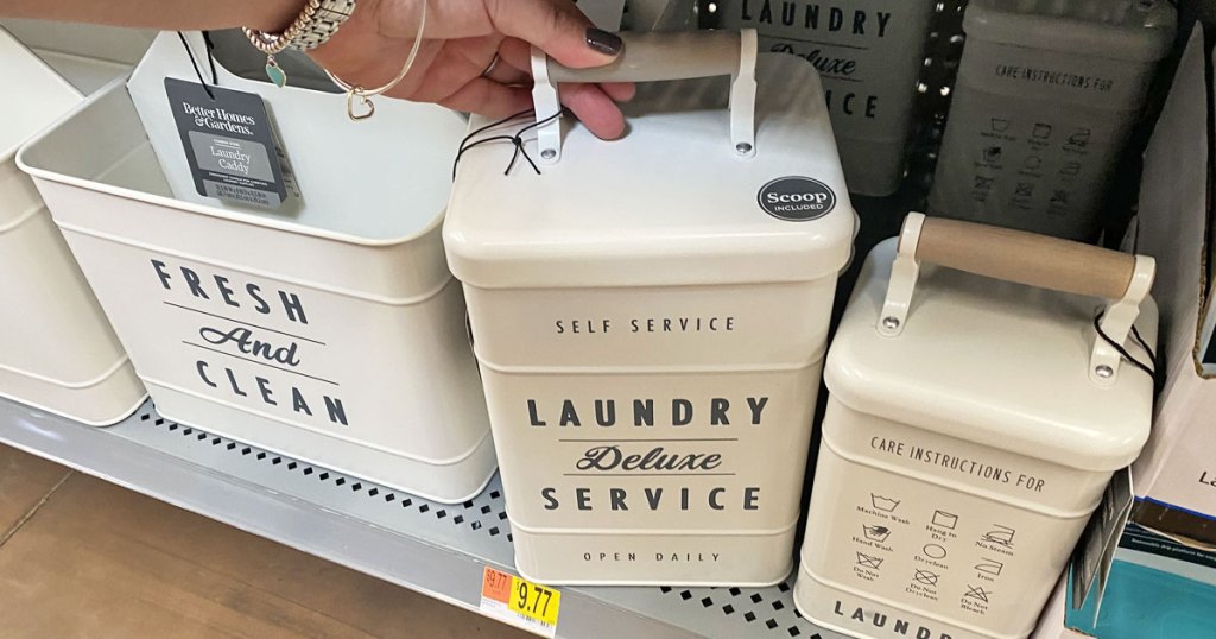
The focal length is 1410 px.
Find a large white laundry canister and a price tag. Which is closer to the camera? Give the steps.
Large white laundry canister: pixel (658, 314), depth: about 60.9 cm
Price tag: pixel (520, 602), depth: about 75.9 cm
Depths: 60.9 < 75.9
Closer: large white laundry canister
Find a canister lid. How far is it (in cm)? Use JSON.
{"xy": [663, 194], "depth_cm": 60.6}
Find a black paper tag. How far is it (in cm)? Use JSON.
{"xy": [228, 144], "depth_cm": 80.4}
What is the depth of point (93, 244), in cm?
75.8
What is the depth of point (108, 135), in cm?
81.4
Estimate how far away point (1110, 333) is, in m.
0.585
